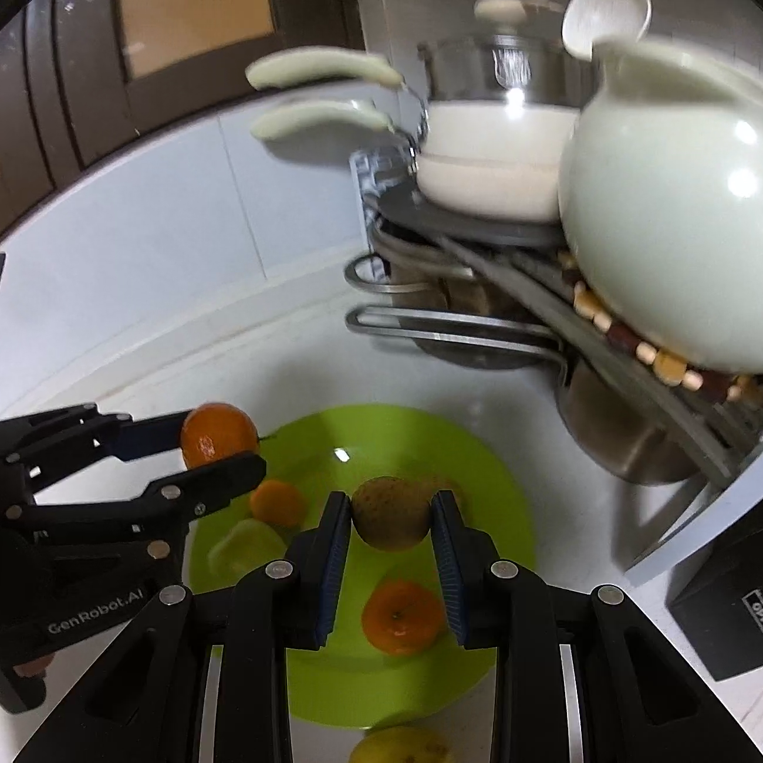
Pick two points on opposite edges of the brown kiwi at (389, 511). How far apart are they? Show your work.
Actual span ≈ 2.5 cm
Endpoints: (383, 550), (395, 476)
Apparent span = √((395 − 383)² + (550 − 476)²) = 75 px
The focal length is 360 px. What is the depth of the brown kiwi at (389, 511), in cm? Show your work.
Distance from the camera = focal length × actual span ÷ apparent span = 360 × 2.5 ÷ 75 = 12.0 cm
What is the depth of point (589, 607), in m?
0.065
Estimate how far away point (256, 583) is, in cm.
7.1
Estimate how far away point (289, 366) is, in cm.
35.2
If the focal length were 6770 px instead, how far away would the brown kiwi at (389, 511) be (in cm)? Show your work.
Distance from the camera = focal length × actual span ÷ apparent span = 6770 × 2.5 ÷ 75 = 225.7 cm
